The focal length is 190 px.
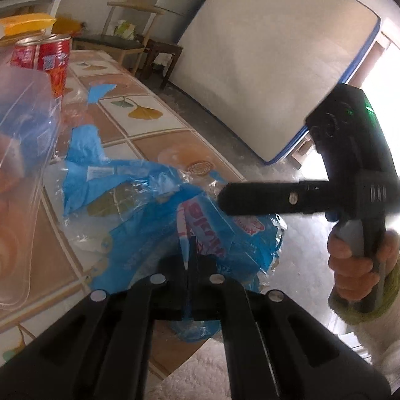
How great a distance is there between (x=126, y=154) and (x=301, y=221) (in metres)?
1.457

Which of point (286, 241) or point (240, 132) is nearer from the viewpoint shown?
point (286, 241)

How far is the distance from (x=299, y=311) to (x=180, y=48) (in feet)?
5.687

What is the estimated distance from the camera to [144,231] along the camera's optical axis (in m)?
0.110

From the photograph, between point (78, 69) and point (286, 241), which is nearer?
point (78, 69)

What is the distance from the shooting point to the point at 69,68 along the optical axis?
0.683 feet

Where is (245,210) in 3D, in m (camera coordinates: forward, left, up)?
(0.083, -0.020, -0.005)

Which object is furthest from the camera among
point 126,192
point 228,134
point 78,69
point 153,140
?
point 228,134

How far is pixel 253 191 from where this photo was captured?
0.081 meters

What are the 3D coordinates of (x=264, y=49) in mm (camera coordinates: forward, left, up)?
(1099, -543, 1203)

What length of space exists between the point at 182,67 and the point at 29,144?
75.66 inches

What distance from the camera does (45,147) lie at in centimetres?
10.9

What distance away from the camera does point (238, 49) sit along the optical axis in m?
1.201

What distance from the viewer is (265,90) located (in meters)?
1.260

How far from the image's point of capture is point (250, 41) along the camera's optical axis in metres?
1.122

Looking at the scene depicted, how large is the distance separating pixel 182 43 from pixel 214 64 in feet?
1.584

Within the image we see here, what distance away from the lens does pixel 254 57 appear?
1.171 metres
